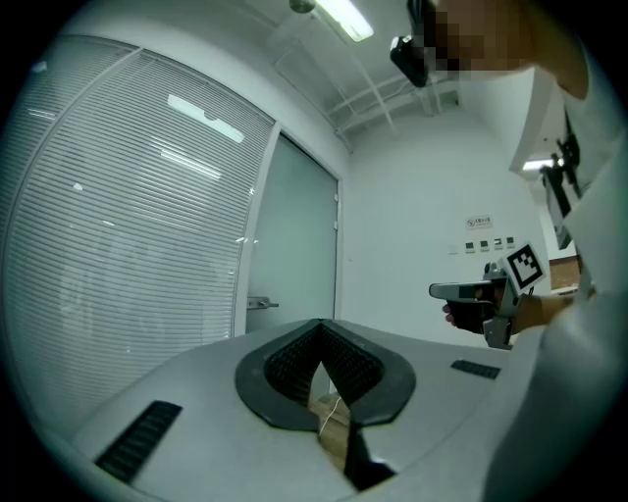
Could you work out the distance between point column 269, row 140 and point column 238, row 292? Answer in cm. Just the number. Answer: 102.9
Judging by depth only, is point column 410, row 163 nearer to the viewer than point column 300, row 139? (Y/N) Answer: N
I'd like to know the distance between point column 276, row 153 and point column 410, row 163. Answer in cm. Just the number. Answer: 146.8
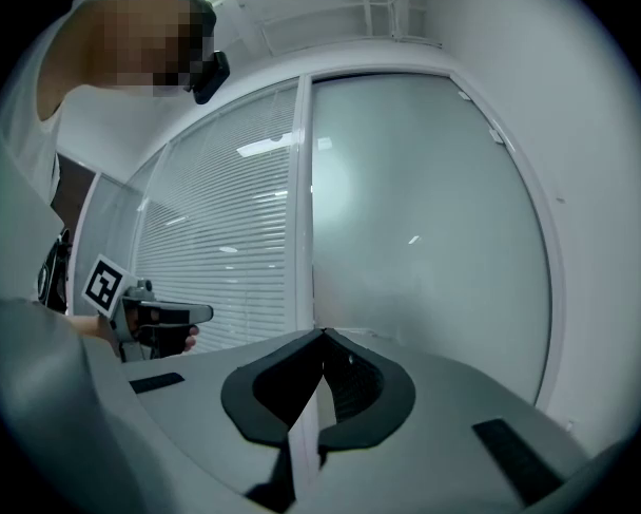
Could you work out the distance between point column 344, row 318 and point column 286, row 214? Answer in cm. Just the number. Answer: 34.1
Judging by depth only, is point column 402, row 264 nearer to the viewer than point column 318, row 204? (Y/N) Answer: Y
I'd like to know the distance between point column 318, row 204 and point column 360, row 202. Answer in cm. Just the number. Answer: 13.1
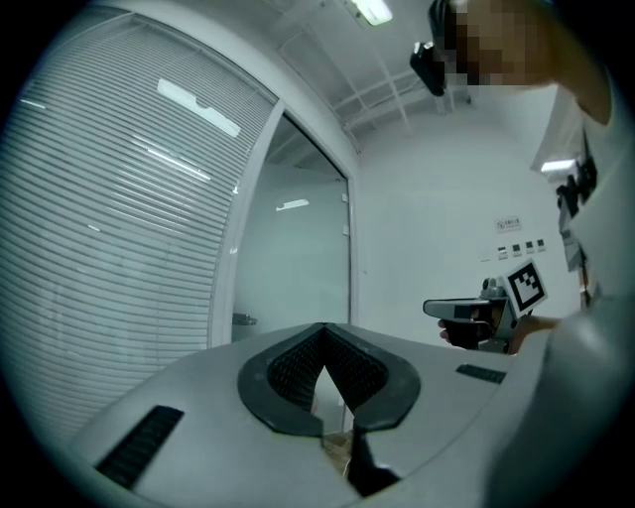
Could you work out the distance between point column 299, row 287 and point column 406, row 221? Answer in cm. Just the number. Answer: 110.7
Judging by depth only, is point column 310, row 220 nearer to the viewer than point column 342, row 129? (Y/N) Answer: Y
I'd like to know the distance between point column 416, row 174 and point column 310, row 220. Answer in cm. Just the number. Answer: 128.9
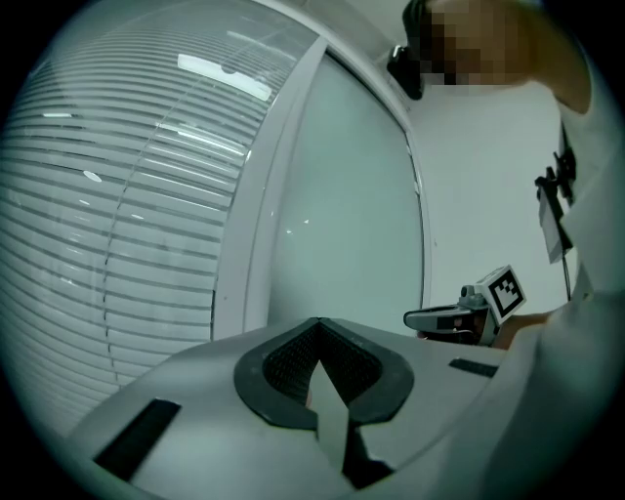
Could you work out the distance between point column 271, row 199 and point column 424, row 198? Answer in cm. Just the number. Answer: 101.5
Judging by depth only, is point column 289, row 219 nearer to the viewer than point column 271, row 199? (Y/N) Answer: N
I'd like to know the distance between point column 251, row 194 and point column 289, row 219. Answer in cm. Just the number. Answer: 10.4
